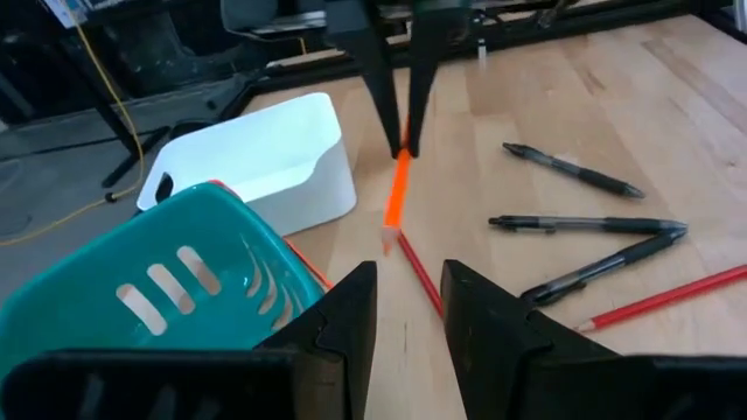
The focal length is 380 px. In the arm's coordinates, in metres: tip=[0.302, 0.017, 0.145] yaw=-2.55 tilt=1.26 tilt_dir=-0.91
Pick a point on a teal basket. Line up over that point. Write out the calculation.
Teal basket: pixel (190, 281)
Where the gripper would land: below the image
Offset right in the image ~ -0.213 m
Offset up in the image ~ 0.154 m
Image right, in the arm's axes = (cos(yaw), sin(yaw)) = (cos(-2.55), sin(-2.55)) = (-0.830, -0.558)
Image up, in the arm's axes = (-sin(yaw), cos(yaw)) = (0.558, -0.830)
Move = offset right * image right + offset up * image up = -0.213 * (-0.830, -0.558) + 0.154 * (0.558, -0.830) = (0.263, -0.009) m
New position = tip + move = (0.302, 0.017) + (0.263, -0.009) = (0.565, 0.008) m
Distance to move = sqrt(0.263**2 + (-0.009)**2) = 0.263 m
Lined up to begin with (within 0.02 m)? 0.263 >= 0.02, so no
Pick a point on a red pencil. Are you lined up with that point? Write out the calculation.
Red pencil: pixel (721, 279)
Where the gripper would land: below the image
Offset right in the image ~ 0.186 m
Offset up in the image ~ 0.093 m
Image right, in the arm's axes = (cos(yaw), sin(yaw)) = (cos(-2.55), sin(-2.55)) = (-0.830, -0.558)
Image up, in the arm's axes = (-sin(yaw), cos(yaw)) = (0.558, -0.830)
Move = offset right * image right + offset up * image up = 0.186 * (-0.830, -0.558) + 0.093 * (0.558, -0.830) = (-0.102, -0.181) m
New position = tip + move = (0.302, 0.017) + (-0.102, -0.181) = (0.200, -0.164) m
Distance to move = sqrt((-0.102)**2 + (-0.181)**2) = 0.208 m
Lined up (within 0.02 m)? 0.208 >= 0.02, so no
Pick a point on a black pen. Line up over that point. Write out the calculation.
Black pen: pixel (587, 175)
Where the gripper would land: below the image
Offset right in the image ~ 0.152 m
Offset up in the image ~ 0.214 m
Image right, in the arm's axes = (cos(yaw), sin(yaw)) = (cos(-2.55), sin(-2.55)) = (-0.830, -0.558)
Image up, in the arm's axes = (-sin(yaw), cos(yaw)) = (0.558, -0.830)
Move = offset right * image right + offset up * image up = 0.152 * (-0.830, -0.558) + 0.214 * (0.558, -0.830) = (-0.007, -0.262) m
New position = tip + move = (0.302, 0.017) + (-0.007, -0.262) = (0.295, -0.245) m
Distance to move = sqrt((-0.007)**2 + (-0.262)**2) = 0.262 m
Lined up to begin with (within 0.02 m)? 0.262 >= 0.02, so no
